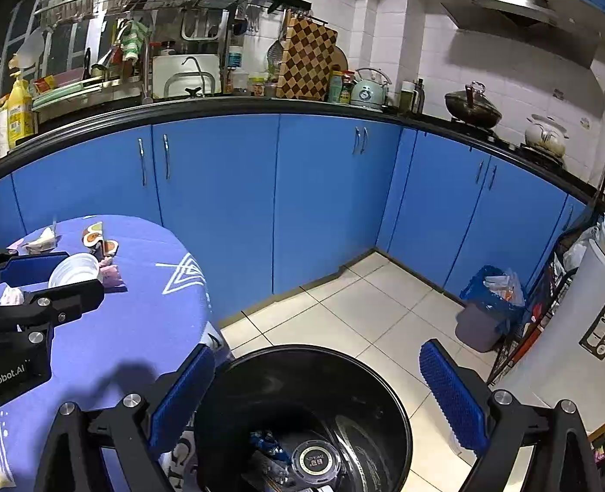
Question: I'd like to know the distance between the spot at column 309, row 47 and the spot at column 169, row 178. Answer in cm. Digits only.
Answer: 93.6

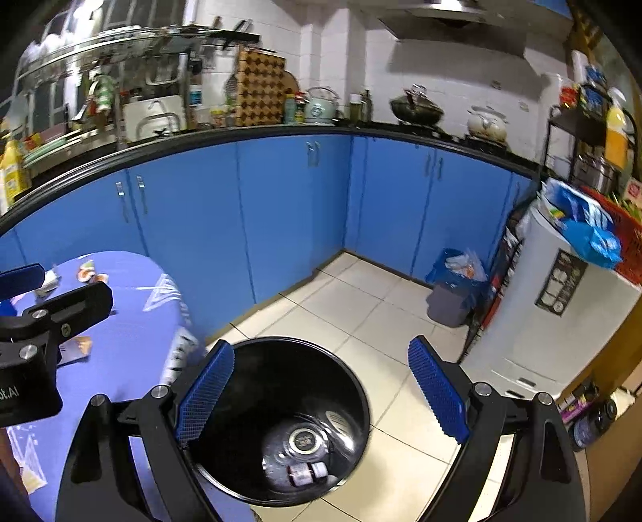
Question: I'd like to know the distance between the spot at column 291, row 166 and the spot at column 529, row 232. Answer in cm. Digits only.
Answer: 84.0

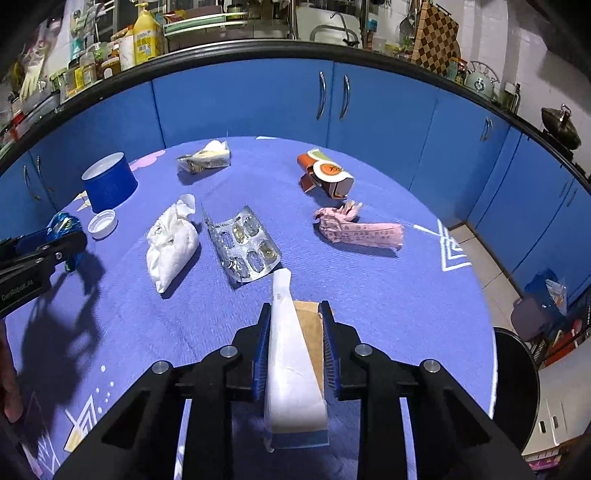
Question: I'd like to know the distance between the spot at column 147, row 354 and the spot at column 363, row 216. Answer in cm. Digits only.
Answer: 22.2

